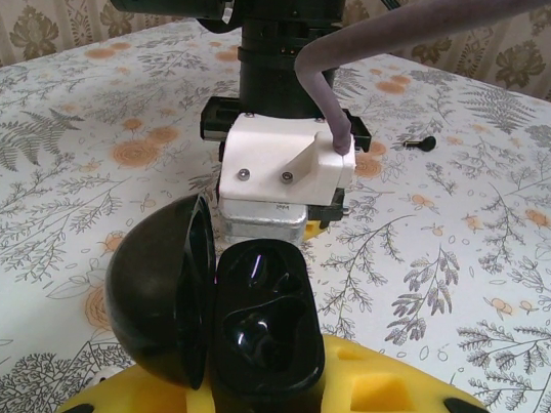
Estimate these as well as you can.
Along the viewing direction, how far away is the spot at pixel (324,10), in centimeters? Roughly 20.6 cm from the viewpoint.
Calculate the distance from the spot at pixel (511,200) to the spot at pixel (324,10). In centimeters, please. approx 28.1 cm
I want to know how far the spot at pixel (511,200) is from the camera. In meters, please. I'd estimate 0.381 m.
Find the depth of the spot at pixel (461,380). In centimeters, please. About 23.4 cm.
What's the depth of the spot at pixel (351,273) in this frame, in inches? Roughly 11.4 in.
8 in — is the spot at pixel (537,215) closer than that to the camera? No.
